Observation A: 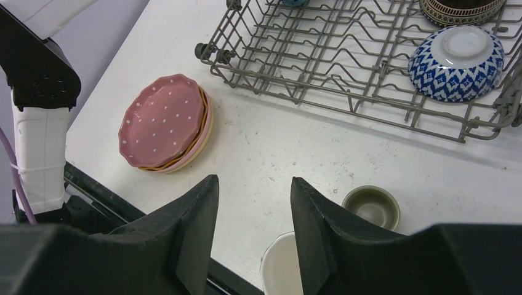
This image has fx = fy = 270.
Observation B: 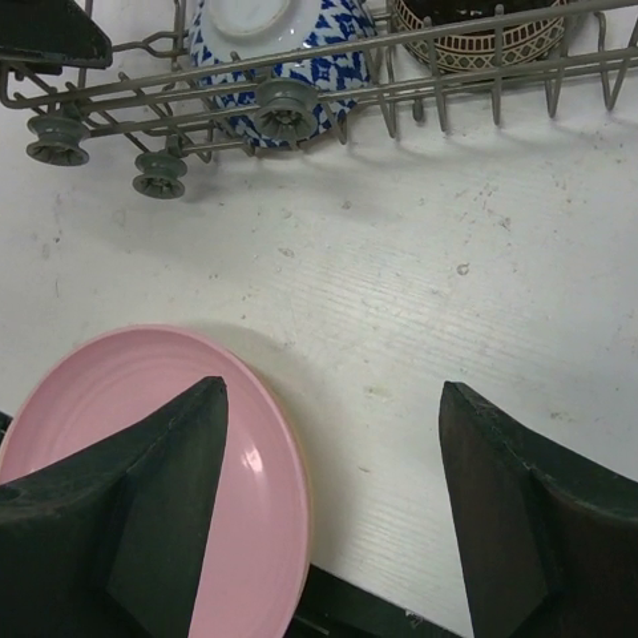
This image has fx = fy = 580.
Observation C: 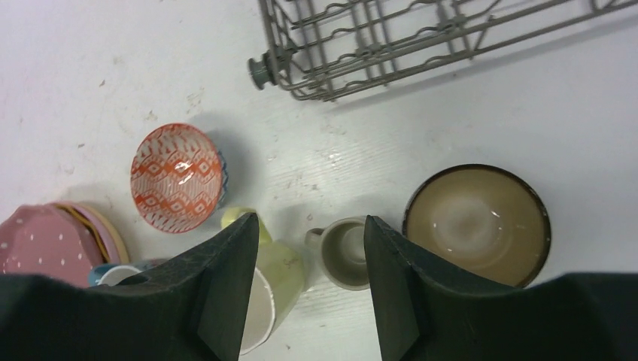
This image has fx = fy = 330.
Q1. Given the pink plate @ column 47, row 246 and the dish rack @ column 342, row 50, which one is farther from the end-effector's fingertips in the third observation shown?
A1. the pink plate

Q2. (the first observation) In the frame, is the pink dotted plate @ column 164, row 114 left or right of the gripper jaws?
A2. left

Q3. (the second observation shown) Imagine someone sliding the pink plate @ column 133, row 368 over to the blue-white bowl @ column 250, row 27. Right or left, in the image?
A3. right

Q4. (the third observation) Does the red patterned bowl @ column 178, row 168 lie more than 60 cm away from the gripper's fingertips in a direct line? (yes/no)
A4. no

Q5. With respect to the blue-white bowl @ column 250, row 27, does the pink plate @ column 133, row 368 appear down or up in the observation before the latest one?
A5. down

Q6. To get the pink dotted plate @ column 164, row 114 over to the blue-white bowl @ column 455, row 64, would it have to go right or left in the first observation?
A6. right

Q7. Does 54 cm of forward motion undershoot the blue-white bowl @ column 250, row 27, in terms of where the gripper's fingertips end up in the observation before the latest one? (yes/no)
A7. no

